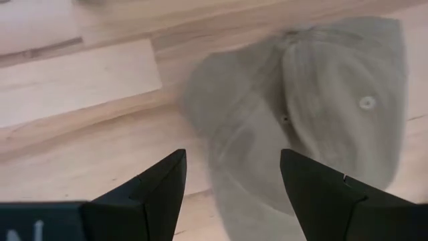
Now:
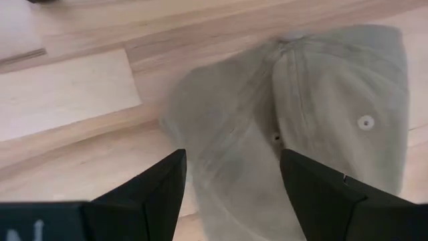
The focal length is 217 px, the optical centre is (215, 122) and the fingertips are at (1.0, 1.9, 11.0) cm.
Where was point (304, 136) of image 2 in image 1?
[311, 116]
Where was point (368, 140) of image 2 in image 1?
[369, 119]
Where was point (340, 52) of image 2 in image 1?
[343, 41]
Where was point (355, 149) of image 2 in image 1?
[357, 126]
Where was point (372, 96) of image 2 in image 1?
[373, 79]
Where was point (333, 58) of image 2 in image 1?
[337, 46]
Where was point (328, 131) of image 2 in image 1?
[333, 110]
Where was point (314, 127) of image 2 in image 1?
[320, 107]
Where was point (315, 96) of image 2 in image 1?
[322, 79]
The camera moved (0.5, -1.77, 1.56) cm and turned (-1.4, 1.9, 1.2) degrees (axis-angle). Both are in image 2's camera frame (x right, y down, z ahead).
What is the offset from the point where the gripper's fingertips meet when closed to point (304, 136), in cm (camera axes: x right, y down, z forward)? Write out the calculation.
In image 1: (311, 116)
Lens distortion: small
With the camera's turn undone = (311, 116) rotated by (1.4, -1.9, -1.2) degrees = (302, 109)
Shift in y = 109 − 136 = -27 px
Pixels from centre = 109 − 122 = -13 px
Depth = (focal length × move down − pixels from centre × move ahead) / shift = (217 × (-1.77) − (-13) × 1.56) / (-27) = (-384.09 − (-20.28)) / (-27) = -363.81 / (-27) = 13.5 cm
Right of the camera = (x − centre x) × depth / focal length = (304 − 215) × 13.5 / 217 = 5.5 cm
Down from the camera = (y − centre y) × depth / focal length = (136 − 122) × 13.5 / 217 = 0.9 cm
From the fingertips = (right, down, depth) − fingertips = (5.5, 0.9, 13.5) − (1.0, 1.9, 11.0) = (4.5, -1.0, 2.5) cm
Would closing now pinch that exact spot? no
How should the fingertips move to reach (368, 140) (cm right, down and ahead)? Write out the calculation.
In image 1: (369, 119)
Lens distortion: small
With the camera's turn undone = (369, 119) rotated by (1.4, -1.9, -1.2) degrees = (358, 111)
Shift in y = 111 − 140 = -29 px
Pixels from centre = 111 − 122 = -11 px
Depth = (focal length × move down − pixels from centre × move ahead) / shift = (217 × (-1.77) − (-11) × 1.56) / (-29) = (-384.09 − (-17.16)) / (-29) = -366.93 / (-29) = 12.7 cm
Right of the camera ≈ 9.1 cm
Down from the camera ≈ 1.1 cm
From the fingertips = (right, down, depth) − fingertips = (9.1, 1.1, 12.7) − (1.0, 1.9, 11.0) = (8.1, -0.8, 1.7) cm
Would closing now pinch that exact spot? no
